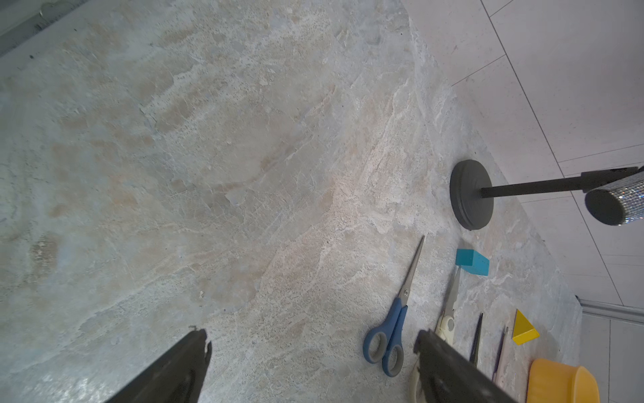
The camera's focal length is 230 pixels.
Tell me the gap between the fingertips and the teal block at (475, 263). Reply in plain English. approx 0.343 metres
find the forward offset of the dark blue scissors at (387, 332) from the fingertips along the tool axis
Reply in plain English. 0.112 metres more.
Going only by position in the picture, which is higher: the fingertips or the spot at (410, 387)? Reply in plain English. The fingertips are higher in the picture.
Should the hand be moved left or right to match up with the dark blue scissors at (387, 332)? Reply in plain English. Right, judging by the image.
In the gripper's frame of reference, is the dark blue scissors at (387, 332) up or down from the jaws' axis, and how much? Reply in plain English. The gripper should go 0.148 metres down.
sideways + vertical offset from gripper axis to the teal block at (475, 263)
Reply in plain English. Move 0.242 metres right and 0.130 metres down.
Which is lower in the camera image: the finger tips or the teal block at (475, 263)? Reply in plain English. In the camera image, the finger tips appear lower than the teal block at (475, 263).
